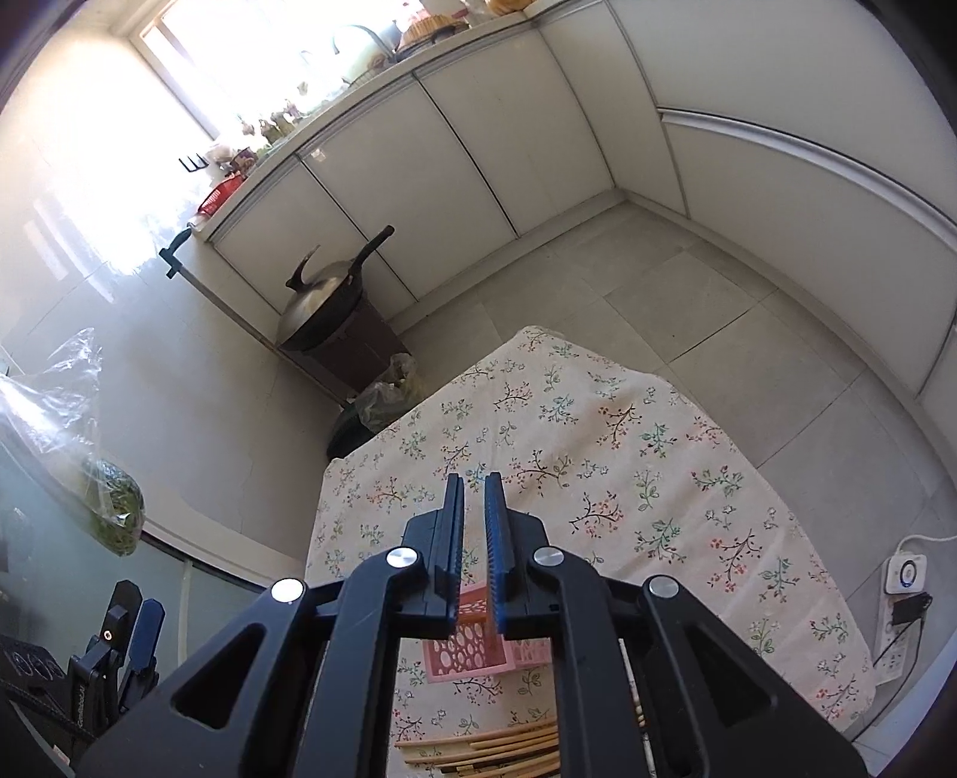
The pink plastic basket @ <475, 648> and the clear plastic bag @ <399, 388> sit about 75 cm from each other.
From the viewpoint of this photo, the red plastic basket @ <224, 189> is 85 cm away.
